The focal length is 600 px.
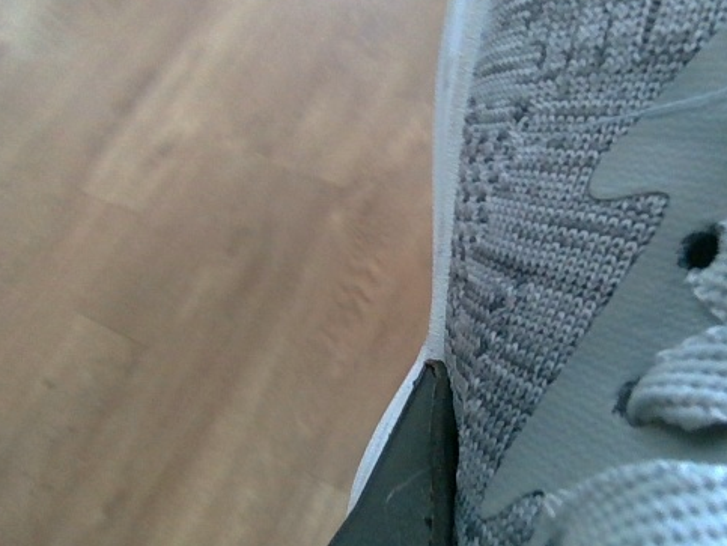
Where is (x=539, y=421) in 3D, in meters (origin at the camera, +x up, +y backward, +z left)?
(-0.016, -0.065, -0.019)

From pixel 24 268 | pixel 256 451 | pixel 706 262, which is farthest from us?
pixel 24 268

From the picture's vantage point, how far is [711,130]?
0.189 feet

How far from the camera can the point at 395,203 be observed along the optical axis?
597 mm

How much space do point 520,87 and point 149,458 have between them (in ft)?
1.860

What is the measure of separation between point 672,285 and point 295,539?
19.96 inches

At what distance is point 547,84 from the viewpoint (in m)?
0.074

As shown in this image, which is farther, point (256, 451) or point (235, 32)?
point (235, 32)

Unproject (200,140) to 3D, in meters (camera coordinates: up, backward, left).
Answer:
(0.151, -0.688, 0.184)

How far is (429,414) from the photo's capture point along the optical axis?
8.0 cm

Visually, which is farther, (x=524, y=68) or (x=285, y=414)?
(x=285, y=414)

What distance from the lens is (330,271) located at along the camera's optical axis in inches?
23.15

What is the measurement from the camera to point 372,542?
6.3 centimetres

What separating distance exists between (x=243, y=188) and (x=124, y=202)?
142mm

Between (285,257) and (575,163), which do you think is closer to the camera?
(575,163)

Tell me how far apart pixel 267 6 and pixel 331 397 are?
49.6 centimetres

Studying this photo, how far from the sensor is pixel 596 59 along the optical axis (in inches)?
2.69

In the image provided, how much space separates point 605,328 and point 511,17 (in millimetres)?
49

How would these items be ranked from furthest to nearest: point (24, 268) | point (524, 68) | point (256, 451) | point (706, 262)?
point (24, 268), point (256, 451), point (524, 68), point (706, 262)

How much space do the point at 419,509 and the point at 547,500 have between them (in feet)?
0.048

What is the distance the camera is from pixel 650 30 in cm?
6.4

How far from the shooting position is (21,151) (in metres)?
0.757

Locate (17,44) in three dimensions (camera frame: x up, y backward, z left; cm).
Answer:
(31.6, -84.0, 47.6)
